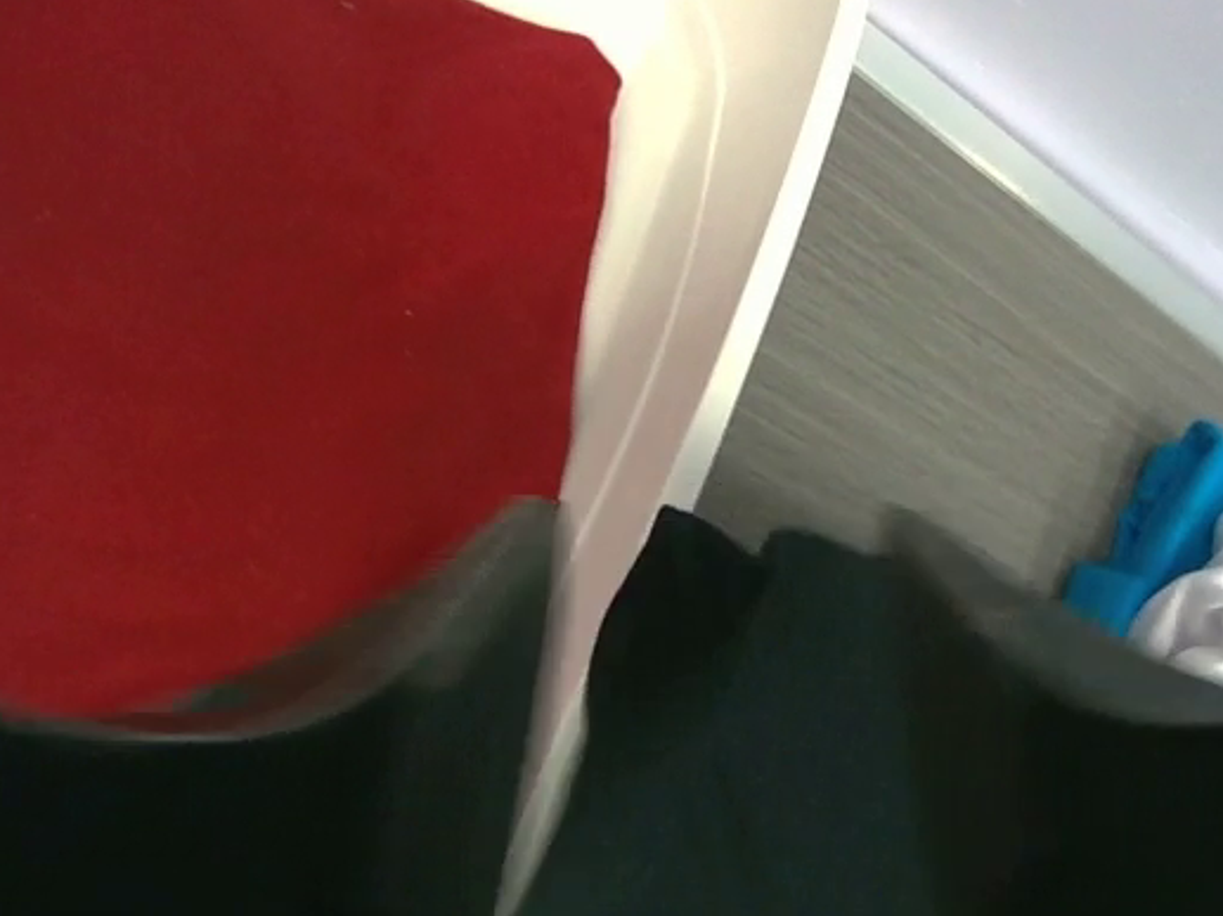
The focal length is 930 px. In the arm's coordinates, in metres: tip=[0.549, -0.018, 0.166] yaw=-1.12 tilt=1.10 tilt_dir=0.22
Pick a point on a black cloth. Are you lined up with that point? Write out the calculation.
Black cloth: pixel (973, 742)
Going straight down, the gripper lands at: (587, 545)
Gap right in the image ≈ 0.003 m
Gap up in the image ≈ -0.025 m
Image right, in the arm's axes = (cos(yaw), sin(yaw)) = (cos(-1.12), sin(-1.12)) = (0.436, -0.900)
Image up, in the arm's axes = (-sin(yaw), cos(yaw)) = (0.900, 0.436)
Move = gap right * image right + gap up * image up = 0.003 * (0.436, -0.900) + (-0.025) * (0.900, 0.436) = (-0.021, -0.014) m
New position = tip + move = (0.549, -0.018) + (-0.021, -0.014) = (0.528, -0.032) m
Distance to move = sqrt((-0.021)^2 + (-0.014)^2) = 0.025 m
Lined up (within 0.02 m)? 0.025 >= 0.02, so no
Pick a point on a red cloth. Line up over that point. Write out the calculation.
Red cloth: pixel (296, 183)
Going straight down, the gripper lands at: (587, 545)
Gap right in the image ≈ -0.069 m
Gap up in the image ≈ 0.091 m
Image right, in the arm's axes = (cos(yaw), sin(yaw)) = (cos(-1.12), sin(-1.12)) = (0.436, -0.900)
Image up, in the arm's axes = (-sin(yaw), cos(yaw)) = (0.900, 0.436)
Move = gap right * image right + gap up * image up = -0.069 * (0.436, -0.900) + 0.091 * (0.900, 0.436) = (0.052, 0.102) m
New position = tip + move = (0.549, -0.018) + (0.052, 0.102) = (0.601, 0.084) m
Distance to move = sqrt(0.052^2 + 0.102^2) = 0.114 m
Lined up before the move (within 0.02 m)? 0.114 >= 0.02, so no
